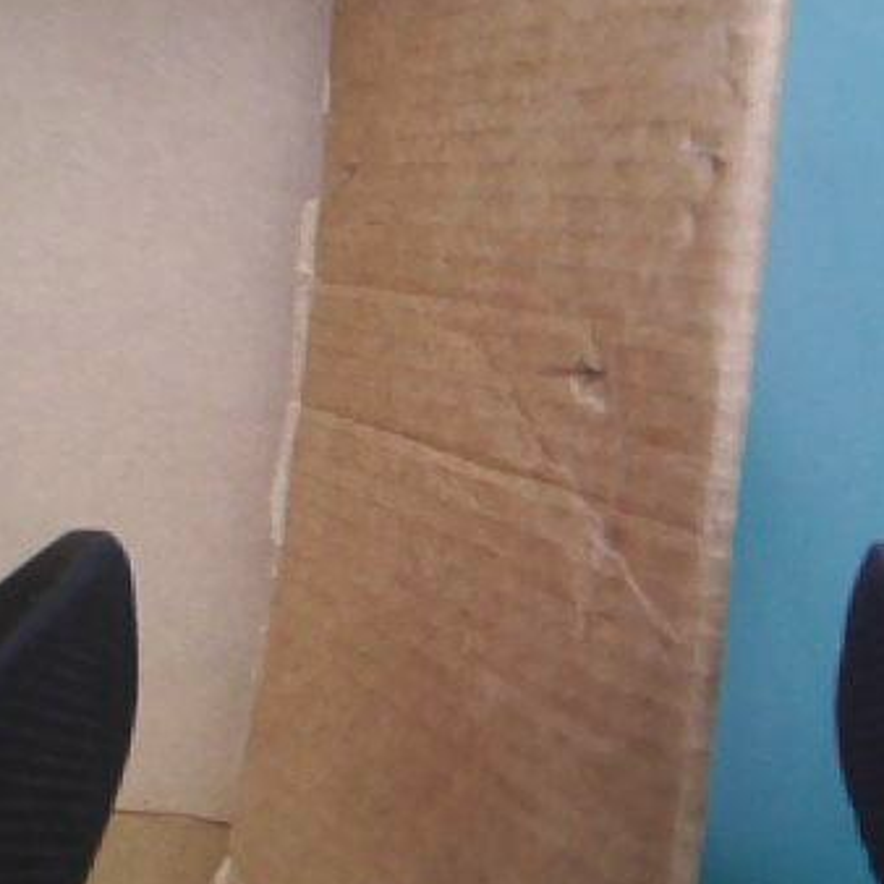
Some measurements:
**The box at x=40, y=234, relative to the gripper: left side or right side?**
left

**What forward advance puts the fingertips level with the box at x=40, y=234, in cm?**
13.3cm

